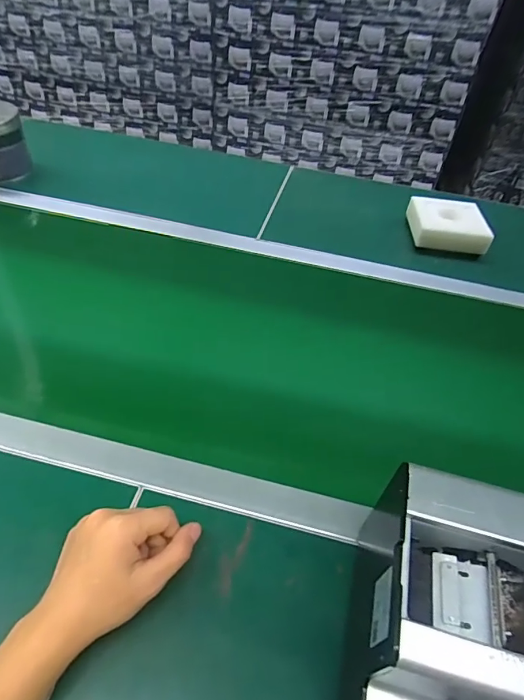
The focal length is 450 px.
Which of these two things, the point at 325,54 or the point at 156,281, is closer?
the point at 156,281

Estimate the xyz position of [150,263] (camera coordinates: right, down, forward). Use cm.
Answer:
(-25.5, -19.7, 102.5)

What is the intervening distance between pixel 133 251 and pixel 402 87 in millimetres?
1563

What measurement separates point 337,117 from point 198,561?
2.141 metres

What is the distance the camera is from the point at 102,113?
95.17 inches

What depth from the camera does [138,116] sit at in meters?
2.389

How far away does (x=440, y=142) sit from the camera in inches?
82.24

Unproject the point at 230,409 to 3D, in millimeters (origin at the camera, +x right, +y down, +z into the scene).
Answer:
(-72, 134, 1021)

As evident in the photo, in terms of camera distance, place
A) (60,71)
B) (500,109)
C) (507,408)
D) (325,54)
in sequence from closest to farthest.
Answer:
(507,408) → (325,54) → (500,109) → (60,71)

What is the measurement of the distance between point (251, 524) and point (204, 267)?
687 mm

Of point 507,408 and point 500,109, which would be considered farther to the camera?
point 500,109

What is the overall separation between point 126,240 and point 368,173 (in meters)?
1.689

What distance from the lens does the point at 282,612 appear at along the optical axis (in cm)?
37.2

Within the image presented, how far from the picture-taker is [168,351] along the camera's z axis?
105.6cm

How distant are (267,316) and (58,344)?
503 mm

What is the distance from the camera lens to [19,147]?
0.896 metres

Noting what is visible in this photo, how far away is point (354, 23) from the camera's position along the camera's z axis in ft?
5.823

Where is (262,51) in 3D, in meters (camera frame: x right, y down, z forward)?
(0.001, -1.269, 1.918)

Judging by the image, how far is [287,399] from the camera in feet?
3.140

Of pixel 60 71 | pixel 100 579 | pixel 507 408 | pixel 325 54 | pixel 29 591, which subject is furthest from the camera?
pixel 60 71

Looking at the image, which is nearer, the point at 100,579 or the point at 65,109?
the point at 100,579

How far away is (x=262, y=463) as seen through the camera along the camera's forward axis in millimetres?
978

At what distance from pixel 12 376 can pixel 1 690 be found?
0.914 meters
